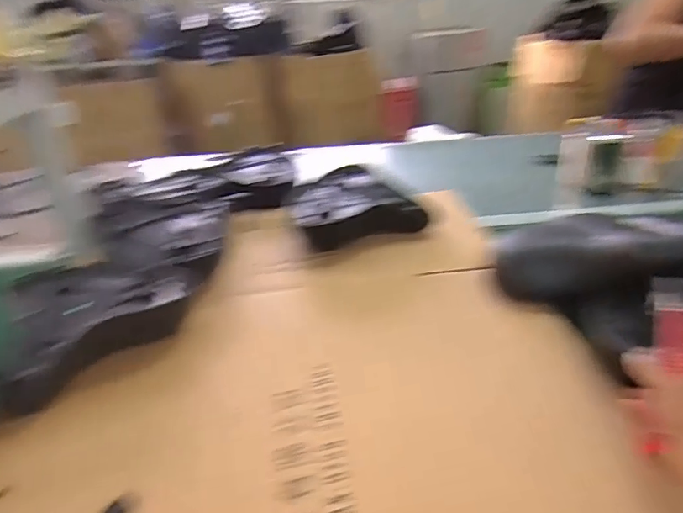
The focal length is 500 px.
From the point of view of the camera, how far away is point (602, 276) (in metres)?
0.566

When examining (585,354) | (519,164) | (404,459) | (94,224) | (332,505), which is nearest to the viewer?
(332,505)

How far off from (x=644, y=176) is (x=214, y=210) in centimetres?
90.4

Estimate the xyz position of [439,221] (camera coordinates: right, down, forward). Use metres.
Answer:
(0.177, -0.063, 0.898)

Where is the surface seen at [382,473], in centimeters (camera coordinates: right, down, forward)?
(5.7, 30.0, 69.0)

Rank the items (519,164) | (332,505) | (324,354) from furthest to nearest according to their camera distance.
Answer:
(519,164) → (324,354) → (332,505)

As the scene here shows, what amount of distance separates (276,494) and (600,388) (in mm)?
366

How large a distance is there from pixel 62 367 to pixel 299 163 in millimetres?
716

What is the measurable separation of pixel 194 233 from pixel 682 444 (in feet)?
2.160

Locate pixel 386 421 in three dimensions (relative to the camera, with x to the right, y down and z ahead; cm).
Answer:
(6.4, 23.6, 71.1)

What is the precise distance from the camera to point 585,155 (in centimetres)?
103.1

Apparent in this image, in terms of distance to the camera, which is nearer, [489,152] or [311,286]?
[311,286]

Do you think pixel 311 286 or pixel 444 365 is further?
pixel 311 286

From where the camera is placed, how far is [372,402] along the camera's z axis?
28.54 inches

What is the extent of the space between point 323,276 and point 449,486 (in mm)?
353

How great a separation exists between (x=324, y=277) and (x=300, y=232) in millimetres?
107

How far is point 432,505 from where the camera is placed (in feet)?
2.129

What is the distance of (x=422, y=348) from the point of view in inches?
28.00

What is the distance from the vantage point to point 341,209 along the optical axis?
856mm

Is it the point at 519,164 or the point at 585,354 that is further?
the point at 519,164

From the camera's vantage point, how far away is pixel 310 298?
0.787 metres

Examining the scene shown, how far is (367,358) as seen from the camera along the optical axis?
0.743 m

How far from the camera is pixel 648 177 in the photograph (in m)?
1.072
